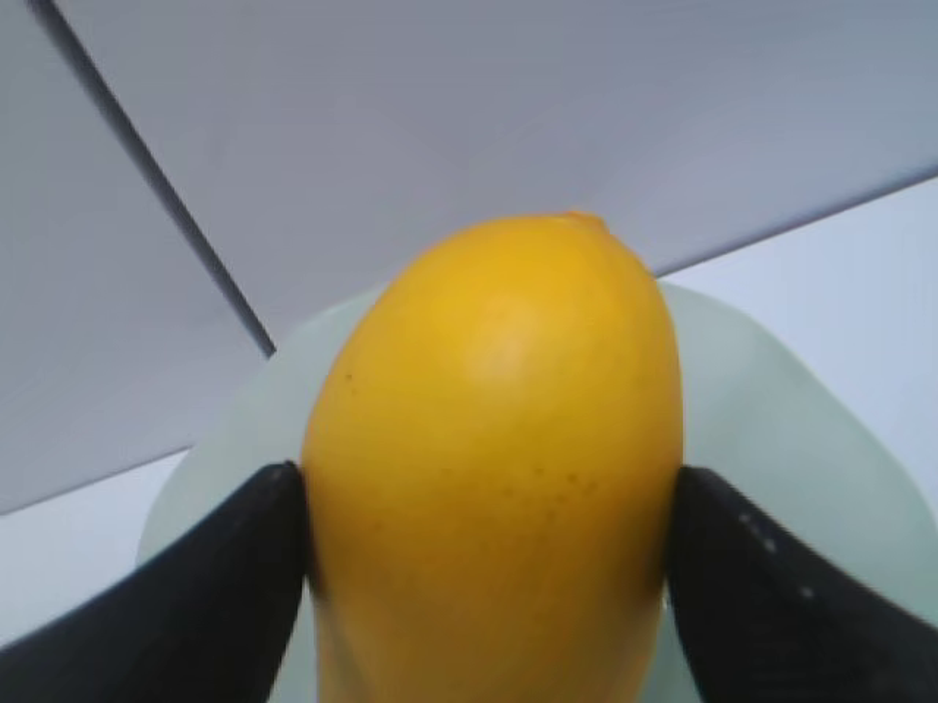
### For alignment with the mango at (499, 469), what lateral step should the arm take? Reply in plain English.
The lateral offset of the mango at (499, 469) from the gripper fingertips is 2 mm right.

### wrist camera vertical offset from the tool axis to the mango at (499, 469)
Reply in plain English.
In the wrist view, the vertical jog that puts the tool tip in line with the mango at (499, 469) is 22 mm up.

